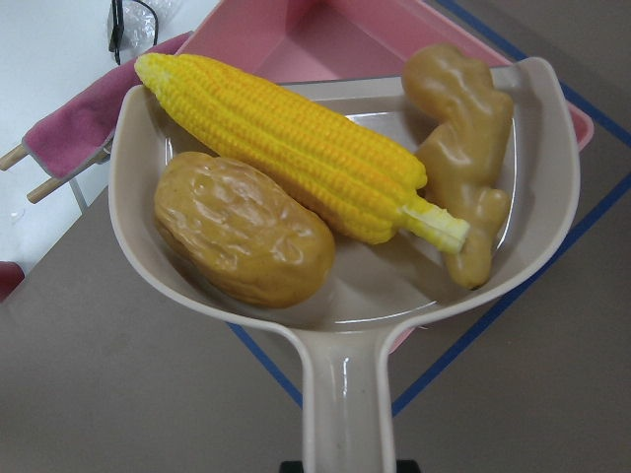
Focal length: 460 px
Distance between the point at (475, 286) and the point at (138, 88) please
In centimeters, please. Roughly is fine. 18 centimetres
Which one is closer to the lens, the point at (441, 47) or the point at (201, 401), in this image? the point at (441, 47)
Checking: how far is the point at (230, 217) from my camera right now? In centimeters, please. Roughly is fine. 19 centimetres
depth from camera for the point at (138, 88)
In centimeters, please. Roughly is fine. 22 centimetres
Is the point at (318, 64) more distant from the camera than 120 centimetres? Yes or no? no
